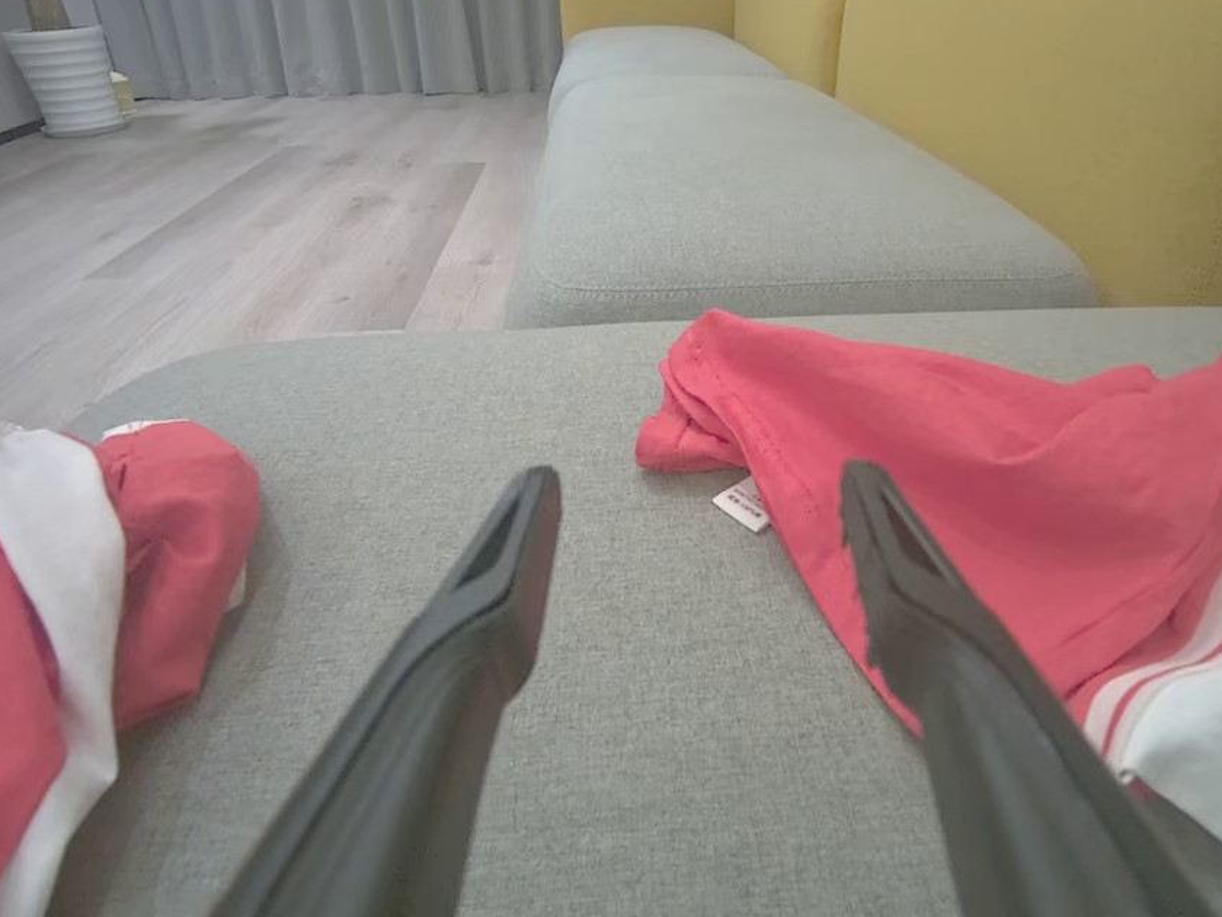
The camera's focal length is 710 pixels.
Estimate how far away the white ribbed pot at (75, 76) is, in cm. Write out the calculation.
Real size ~ 28.1 cm
Edges: (31, 88), (110, 68)
Apparent size = sqrt((110 - 31)**2 + (88 - 68)**2) = 81 px
Distance = focal length * real size / apparent size = 710 * 28.1 / 81 = 246.3 cm
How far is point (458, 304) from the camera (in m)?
1.380
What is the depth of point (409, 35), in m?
3.325
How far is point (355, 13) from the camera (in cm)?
323.6
